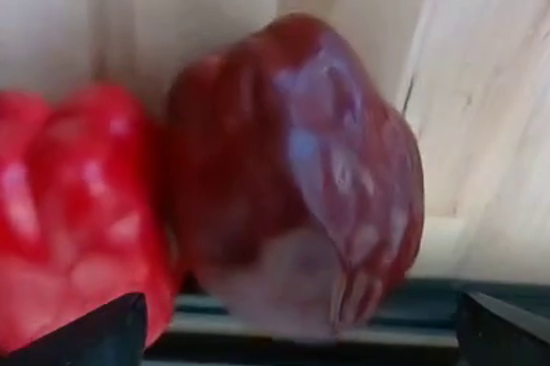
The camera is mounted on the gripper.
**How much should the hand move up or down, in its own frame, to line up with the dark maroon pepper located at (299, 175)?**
1.3 in up

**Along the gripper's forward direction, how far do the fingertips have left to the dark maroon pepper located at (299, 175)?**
around 0.4 in

